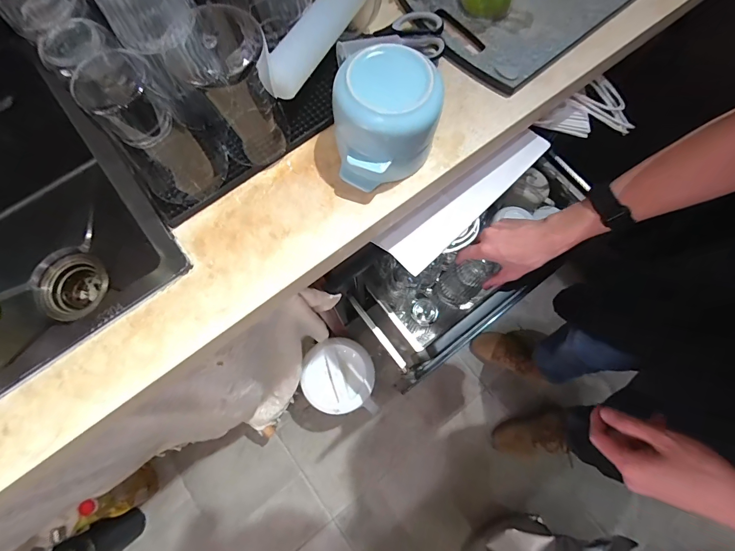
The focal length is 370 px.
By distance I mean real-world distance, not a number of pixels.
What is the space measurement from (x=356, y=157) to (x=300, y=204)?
0.247 feet

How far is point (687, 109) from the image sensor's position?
0.598 meters

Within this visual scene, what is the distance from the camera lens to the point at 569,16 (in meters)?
0.419

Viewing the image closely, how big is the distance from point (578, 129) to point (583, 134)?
10 millimetres

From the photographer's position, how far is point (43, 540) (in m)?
0.796

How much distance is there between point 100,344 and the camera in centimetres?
32.9

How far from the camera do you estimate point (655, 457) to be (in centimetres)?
33.5

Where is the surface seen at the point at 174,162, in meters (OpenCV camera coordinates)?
(-0.190, -0.111, 0.361)

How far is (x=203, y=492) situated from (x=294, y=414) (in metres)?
0.302

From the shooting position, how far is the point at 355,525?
3.191ft

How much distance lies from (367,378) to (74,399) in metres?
0.609

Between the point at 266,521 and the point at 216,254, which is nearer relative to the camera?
the point at 216,254

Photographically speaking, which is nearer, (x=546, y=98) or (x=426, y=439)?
(x=546, y=98)

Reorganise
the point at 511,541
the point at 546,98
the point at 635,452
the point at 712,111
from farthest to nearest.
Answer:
the point at 511,541, the point at 712,111, the point at 546,98, the point at 635,452

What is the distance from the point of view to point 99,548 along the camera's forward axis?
837 millimetres

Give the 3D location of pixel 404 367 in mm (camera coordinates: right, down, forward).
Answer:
(64, 156, 624)

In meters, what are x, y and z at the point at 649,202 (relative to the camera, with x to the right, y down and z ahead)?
(0.294, -0.077, 0.384)

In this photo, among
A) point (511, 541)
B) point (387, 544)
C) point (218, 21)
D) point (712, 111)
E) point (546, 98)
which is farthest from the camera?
point (387, 544)

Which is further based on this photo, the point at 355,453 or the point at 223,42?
the point at 355,453

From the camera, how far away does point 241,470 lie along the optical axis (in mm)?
1011

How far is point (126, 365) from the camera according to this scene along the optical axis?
0.321 m

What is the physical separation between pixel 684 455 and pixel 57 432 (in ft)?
1.765

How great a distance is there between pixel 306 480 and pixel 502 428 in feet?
1.853
